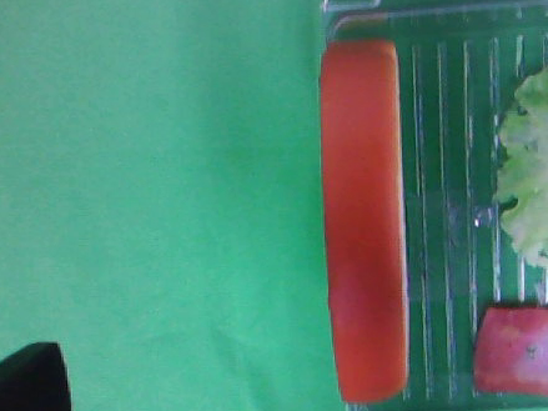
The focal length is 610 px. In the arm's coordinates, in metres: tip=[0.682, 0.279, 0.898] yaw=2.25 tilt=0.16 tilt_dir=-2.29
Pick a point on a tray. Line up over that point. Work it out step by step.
Tray: pixel (474, 29)
Where the gripper would land: (319, 215)
Gap right in the image ≈ 0.064 m
Gap up in the image ≈ 0.083 m
Image right, in the arm's axes = (cos(yaw), sin(yaw)) = (cos(2.25), sin(2.25)) = (-0.628, 0.778)
Image up, in the arm's axes = (-sin(yaw), cos(yaw)) = (-0.778, -0.628)
Move = gap right · image right + gap up · image up = 0.064 · (-0.628, 0.778) + 0.083 · (-0.778, -0.628) = (-0.105, -0.002) m
New position = tip + move = (0.682, 0.279) + (-0.105, -0.002) = (0.577, 0.277) m
Distance to move = √((-0.105)² + (-0.002)²) = 0.105 m
Lined up already (within 0.02 m)? 0.105 ≥ 0.02, so no
